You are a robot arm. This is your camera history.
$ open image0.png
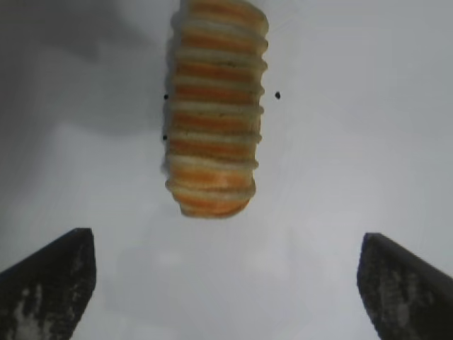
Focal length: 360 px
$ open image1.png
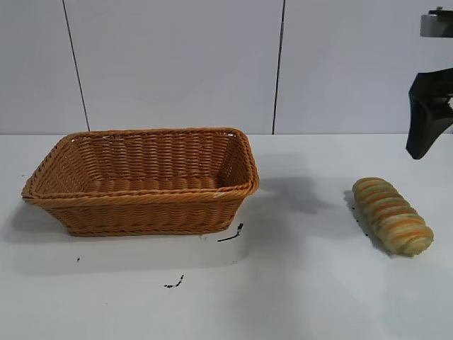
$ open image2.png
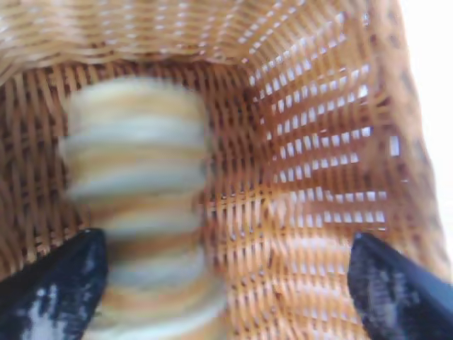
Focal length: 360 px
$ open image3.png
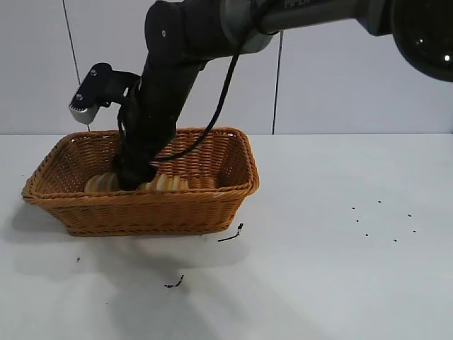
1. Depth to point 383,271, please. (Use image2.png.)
Approx. 10.0 cm.
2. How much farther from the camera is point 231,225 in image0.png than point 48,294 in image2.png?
15.9 cm.
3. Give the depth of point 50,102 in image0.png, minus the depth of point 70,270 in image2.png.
14.2 cm.
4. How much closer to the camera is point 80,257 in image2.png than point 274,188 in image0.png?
14.0 cm.
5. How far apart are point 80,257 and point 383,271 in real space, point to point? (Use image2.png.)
Approx. 8.3 cm.
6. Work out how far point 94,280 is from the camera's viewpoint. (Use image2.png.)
Approx. 11.1 cm.
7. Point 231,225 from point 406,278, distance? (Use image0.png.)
Approx. 15.6 cm.
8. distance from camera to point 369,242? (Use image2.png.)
Approx. 11.0 cm.
